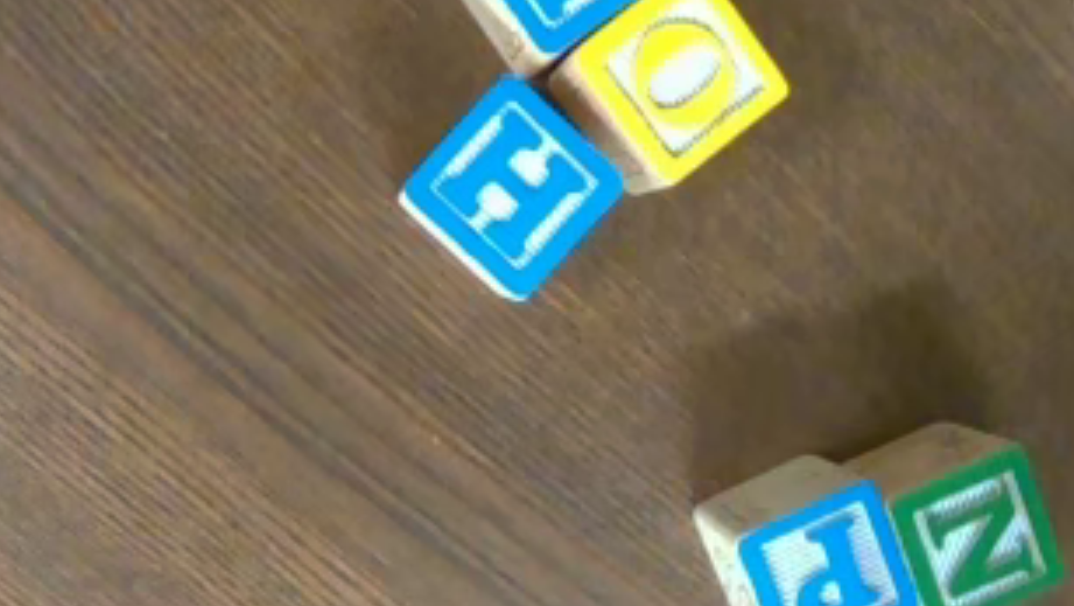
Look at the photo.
<question>Estimate depth: the blue-faced cube at (x=512, y=190). Answer in mm.</question>
<answer>205 mm</answer>
<question>width of the blue-faced cube at (x=512, y=190)? Answer in mm.</question>
<answer>30 mm</answer>
<question>Depth reading at the blue block at (x=823, y=558)? Answer in mm.</question>
<answer>217 mm</answer>
